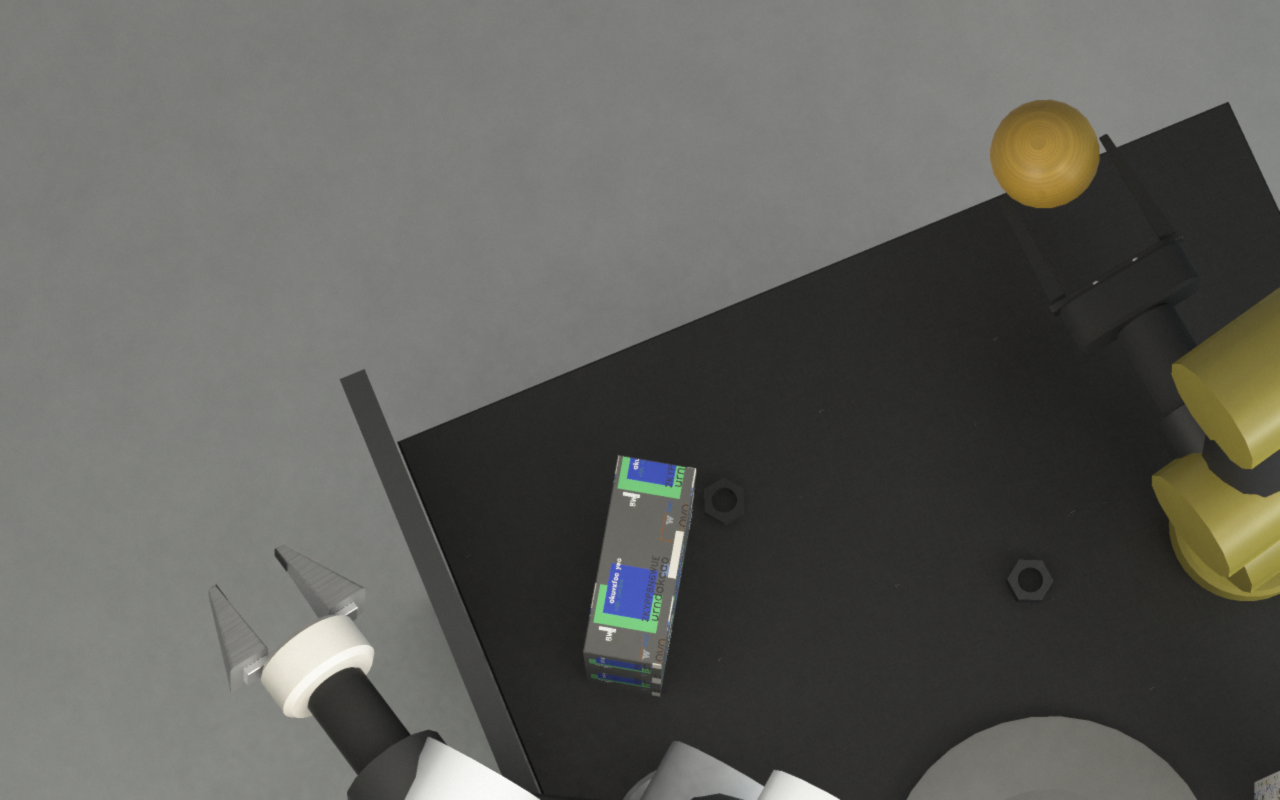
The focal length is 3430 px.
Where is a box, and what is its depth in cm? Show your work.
Position in the image: (639, 575)
Edges: (598, 568), (679, 582)
Size in the image = √((679 − 598)² + (582 − 568)²) = 82 px
Actual size ≈ 6.1 cm
Distance from the camera = focal length × actual size / size in the image = 3430 × 6.1 / 82 = 255.2 cm
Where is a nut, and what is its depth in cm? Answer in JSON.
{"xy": [1039, 571], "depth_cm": 274.5}
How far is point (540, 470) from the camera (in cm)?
277.8
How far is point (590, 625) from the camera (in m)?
2.535
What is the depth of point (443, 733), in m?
3.617
